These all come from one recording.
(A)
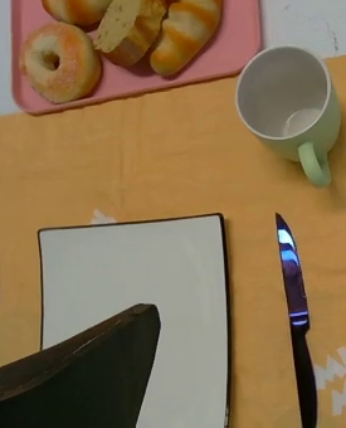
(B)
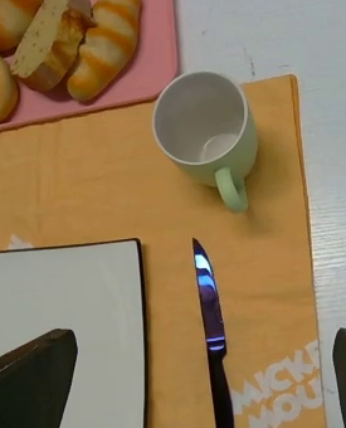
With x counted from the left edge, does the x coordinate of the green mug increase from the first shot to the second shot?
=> No
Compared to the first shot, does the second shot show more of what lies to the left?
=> No
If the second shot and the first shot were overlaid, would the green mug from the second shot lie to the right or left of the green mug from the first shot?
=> Left
